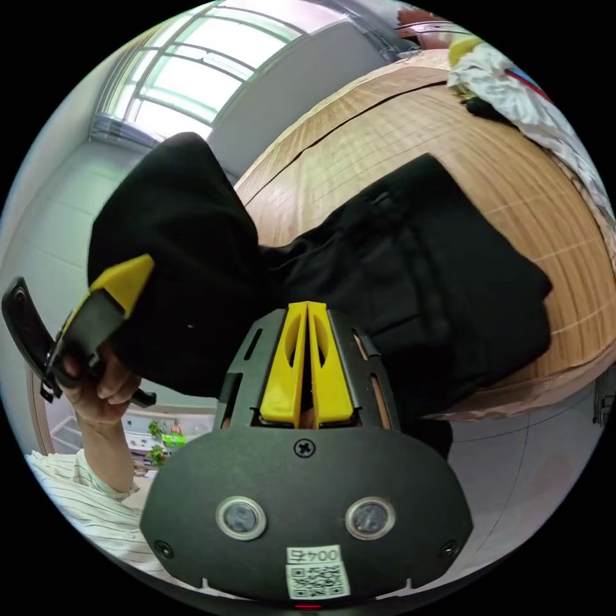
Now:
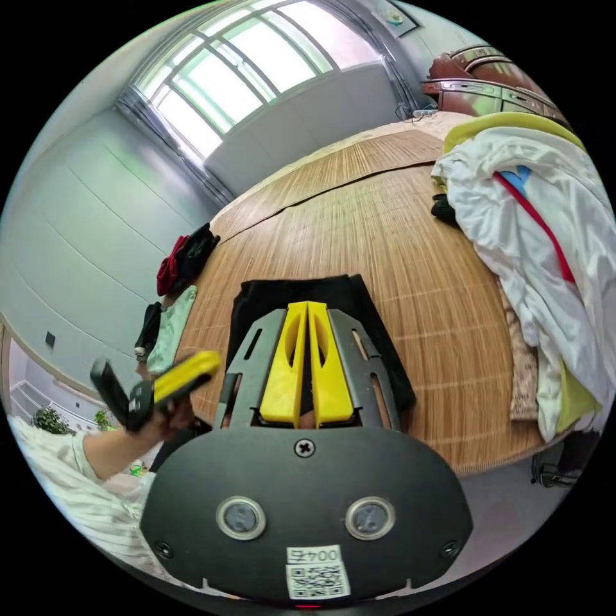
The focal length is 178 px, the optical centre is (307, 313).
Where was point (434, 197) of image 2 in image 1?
[462, 102]
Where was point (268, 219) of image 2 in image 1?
[287, 167]
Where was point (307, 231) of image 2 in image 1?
[338, 155]
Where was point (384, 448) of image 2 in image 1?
on the gripper
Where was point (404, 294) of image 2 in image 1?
[484, 171]
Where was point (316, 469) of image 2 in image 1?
on the gripper
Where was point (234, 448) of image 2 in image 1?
on the gripper
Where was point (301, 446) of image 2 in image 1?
on the gripper
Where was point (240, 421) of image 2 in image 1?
on the gripper
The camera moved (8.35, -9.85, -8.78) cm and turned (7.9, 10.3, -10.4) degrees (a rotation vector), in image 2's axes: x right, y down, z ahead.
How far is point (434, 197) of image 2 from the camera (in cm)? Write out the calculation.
In image 1: (462, 102)
Lens distortion: too large to triangulate
Depth ~ 32.8 cm
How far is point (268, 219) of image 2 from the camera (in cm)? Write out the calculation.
In image 1: (287, 167)
Lens distortion: too large to triangulate
Depth ~ 73.7 cm
